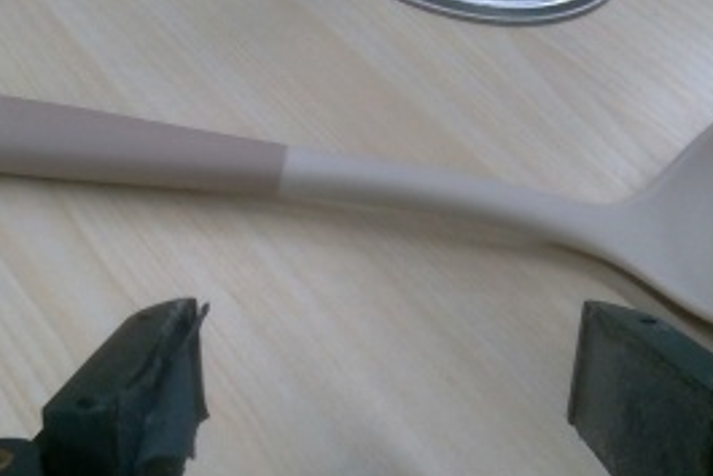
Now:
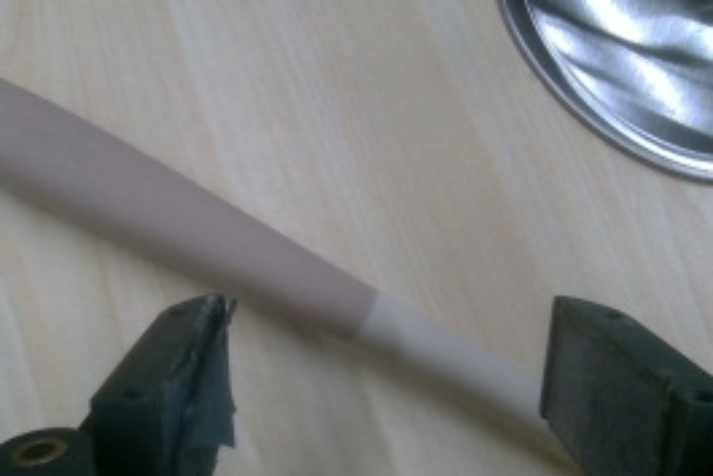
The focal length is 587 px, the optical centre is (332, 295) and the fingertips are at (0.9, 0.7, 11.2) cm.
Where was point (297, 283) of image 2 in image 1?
[222, 160]
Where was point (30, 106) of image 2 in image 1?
out of view
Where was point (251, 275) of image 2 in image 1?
[179, 164]
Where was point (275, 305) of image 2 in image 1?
[208, 180]
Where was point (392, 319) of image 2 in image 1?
[306, 162]
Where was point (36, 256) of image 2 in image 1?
[6, 214]
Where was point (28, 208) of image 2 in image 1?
out of view
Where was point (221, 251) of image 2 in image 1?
[153, 152]
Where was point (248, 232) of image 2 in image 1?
[169, 133]
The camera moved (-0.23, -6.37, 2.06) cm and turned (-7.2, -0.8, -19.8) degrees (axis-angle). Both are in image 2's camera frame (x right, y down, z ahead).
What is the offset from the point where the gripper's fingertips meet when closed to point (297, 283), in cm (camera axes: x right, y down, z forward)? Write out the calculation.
Same point in image 1: (222, 160)
Lens distortion: small
Corrected for the turn = (222, 160) rotated by (7.2, 0.8, 19.8) degrees = (293, 52)
Shift in y = 52 - 283 = -231 px
Pixels from centre = 52 - 295 = -243 px
Depth = (focal length * move down - pixels from centre * move ahead) / shift = (587 * (-6.37) - (-243) * 2.06) / (-231) = (-3739.19 - (-500.58)) / (-231) = -3238.61 / (-231) = 14.0 cm
Right of the camera = (x - centre x) * depth / focal length = (297 - 332) * 14.0 / 587 = -0.8 cm
Down from the camera = (y - centre y) * depth / focal length = (283 - 295) * 14.0 / 587 = -0.3 cm
Offset = (right, down, depth) - fingertips = (-0.8, -0.3, 14.0) - (0.9, 0.7, 11.2) = (-1.7, -1.0, 2.8) cm
Is that point where the fingertips would close? no
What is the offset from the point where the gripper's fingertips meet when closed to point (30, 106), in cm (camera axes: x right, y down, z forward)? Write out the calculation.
Same point in image 1: out of view, so can't triangulate
Estimated depth: about 14.1 cm
Right of the camera = (x - centre x) * depth / focal length = (30 - 332) * 14.1 / 587 = -7.3 cm
Down from the camera = (y - centre y) * depth / focal length = (106 - 295) * 14.1 / 587 = -4.5 cm
Offset = (right, down, depth) - fingertips = (-7.3, -4.5, 14.1) - (0.9, 0.7, 11.2) = (-8.2, -5.2, 2.9) cm
Is that point where the fingertips would close? no
